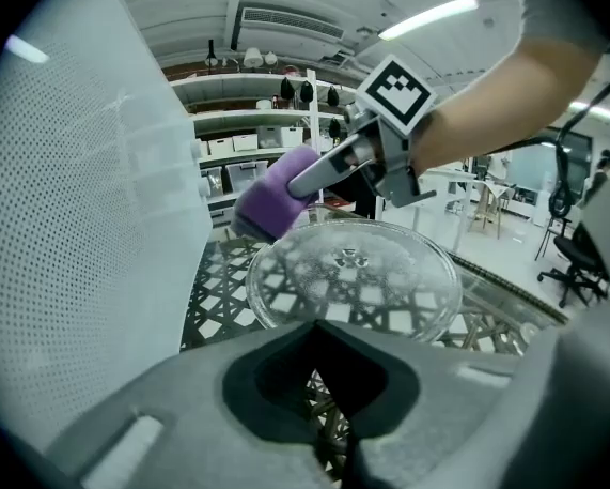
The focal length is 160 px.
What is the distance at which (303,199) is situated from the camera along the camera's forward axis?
0.198 meters

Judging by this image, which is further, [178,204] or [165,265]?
[178,204]

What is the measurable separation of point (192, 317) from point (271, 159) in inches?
91.48

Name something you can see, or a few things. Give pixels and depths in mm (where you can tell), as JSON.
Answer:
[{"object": "clear glass turntable plate", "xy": [348, 279]}, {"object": "cloth", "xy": [275, 204], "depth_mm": 185}]

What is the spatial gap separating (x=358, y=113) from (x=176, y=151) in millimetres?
227

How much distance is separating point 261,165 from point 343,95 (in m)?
1.582

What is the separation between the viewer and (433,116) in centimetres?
11.4

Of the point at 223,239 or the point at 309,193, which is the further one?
the point at 223,239

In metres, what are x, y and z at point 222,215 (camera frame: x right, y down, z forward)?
(-0.871, -0.303, 1.608)

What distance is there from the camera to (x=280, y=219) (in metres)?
0.194

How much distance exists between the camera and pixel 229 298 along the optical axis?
0.576 ft

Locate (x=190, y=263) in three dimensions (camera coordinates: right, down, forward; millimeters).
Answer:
(-129, 22, 163)

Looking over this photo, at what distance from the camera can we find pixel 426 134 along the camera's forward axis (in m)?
0.126

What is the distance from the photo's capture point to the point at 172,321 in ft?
0.288

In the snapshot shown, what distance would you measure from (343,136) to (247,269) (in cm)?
293.5

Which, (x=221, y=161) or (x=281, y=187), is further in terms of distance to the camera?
(x=221, y=161)

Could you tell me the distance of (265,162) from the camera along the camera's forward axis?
152.2cm

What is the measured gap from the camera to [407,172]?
0.499 feet
